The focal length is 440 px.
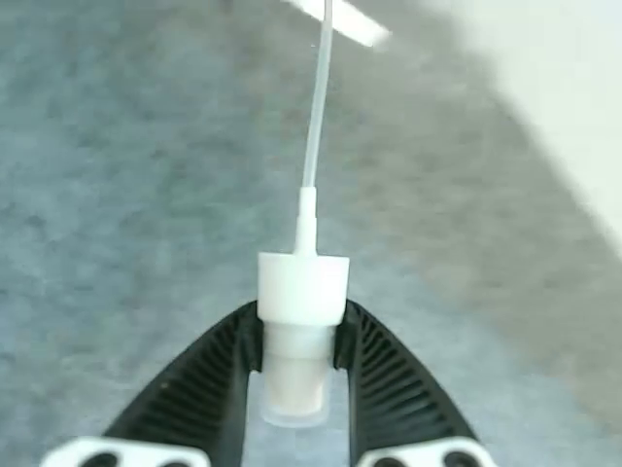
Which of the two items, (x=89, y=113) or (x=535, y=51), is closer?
(x=89, y=113)

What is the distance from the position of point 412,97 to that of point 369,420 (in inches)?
5.61

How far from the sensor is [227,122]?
0.15 meters

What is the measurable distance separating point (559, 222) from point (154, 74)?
7.63 inches

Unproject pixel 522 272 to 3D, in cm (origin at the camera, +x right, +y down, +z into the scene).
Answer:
(9.3, 1.8, 20.4)

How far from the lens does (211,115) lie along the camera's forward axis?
0.15 m

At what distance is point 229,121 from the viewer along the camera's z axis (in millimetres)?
153

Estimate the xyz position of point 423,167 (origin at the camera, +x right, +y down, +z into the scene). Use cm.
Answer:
(4.3, -2.8, 18.7)

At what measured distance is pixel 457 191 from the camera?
0.633ft

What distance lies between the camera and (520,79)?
21.1 centimetres

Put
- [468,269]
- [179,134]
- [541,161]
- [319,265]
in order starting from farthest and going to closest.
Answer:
[541,161] → [468,269] → [179,134] → [319,265]

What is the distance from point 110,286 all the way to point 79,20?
0.08 metres

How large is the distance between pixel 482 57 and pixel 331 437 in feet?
0.59

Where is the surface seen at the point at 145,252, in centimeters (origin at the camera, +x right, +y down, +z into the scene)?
(-5.5, 0.6, 13.7)

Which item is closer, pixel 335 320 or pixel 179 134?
pixel 335 320

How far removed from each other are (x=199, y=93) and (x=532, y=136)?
0.16 m

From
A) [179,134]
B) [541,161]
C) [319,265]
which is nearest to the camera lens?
[319,265]

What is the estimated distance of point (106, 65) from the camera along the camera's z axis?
0.452ft

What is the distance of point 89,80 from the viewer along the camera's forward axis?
135 millimetres

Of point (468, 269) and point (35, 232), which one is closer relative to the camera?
point (35, 232)

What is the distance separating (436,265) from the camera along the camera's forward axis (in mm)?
184

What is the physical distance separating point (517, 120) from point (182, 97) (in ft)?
0.52

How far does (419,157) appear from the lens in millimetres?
186
